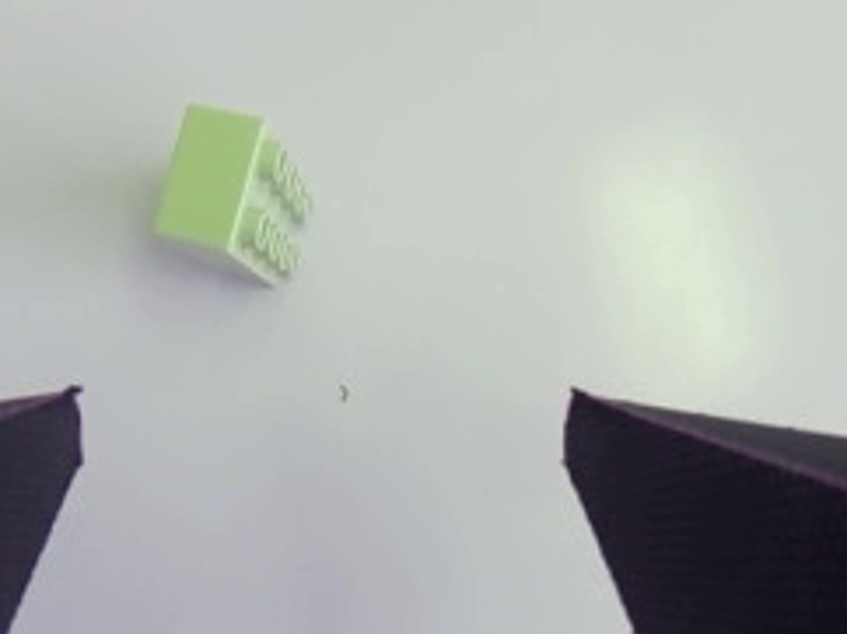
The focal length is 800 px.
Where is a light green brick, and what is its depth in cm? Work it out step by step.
Position in the image: (236, 194)
Edge pixels: (220, 259), (258, 117)
Span in pixels = √((258 − 220)² + (259 − 117)²) = 147 px
Physical span ≈ 3.2 cm
Depth = focal length × physical span ÷ span in pixels = 800 × 3.2 ÷ 147 = 17.4 cm
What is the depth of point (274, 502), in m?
0.218
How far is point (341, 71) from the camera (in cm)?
24.4
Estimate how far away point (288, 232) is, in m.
0.221
